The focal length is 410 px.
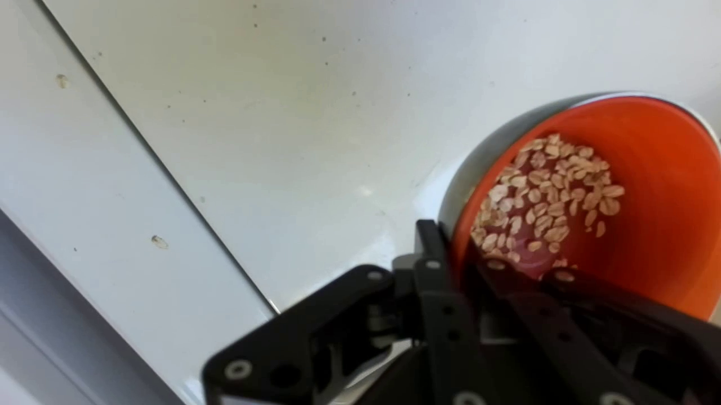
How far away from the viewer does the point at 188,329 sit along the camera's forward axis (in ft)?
0.914

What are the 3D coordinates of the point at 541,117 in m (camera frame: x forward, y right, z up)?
(0.138, 0.059, 0.029)

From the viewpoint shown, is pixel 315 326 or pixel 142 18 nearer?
pixel 315 326

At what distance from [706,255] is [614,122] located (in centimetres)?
6.4

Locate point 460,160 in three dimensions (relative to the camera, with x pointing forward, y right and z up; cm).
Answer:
(29.3, 6.9, 3.1)

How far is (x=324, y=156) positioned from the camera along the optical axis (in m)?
0.270

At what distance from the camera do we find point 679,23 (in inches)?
12.34

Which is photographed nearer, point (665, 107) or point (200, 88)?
point (665, 107)

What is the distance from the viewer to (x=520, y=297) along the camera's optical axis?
103 millimetres

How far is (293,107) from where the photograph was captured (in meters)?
0.258

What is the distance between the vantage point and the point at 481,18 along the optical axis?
27.3 centimetres

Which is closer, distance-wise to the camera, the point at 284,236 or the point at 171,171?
the point at 171,171

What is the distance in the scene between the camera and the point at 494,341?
9.8 cm

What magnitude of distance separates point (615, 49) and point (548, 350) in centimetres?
30.3

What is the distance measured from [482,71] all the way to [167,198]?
0.222 metres

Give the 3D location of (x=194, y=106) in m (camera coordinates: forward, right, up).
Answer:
(0.246, -0.100, 0.058)

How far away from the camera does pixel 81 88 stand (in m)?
0.231

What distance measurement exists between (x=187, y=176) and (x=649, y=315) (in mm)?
240

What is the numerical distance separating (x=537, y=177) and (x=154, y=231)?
22.3 cm

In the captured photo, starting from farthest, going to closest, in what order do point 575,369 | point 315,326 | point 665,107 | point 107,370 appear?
point 107,370, point 665,107, point 315,326, point 575,369

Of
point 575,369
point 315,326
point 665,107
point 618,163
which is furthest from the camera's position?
point 618,163

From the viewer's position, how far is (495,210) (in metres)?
0.175

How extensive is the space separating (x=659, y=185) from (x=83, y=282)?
1.013 ft
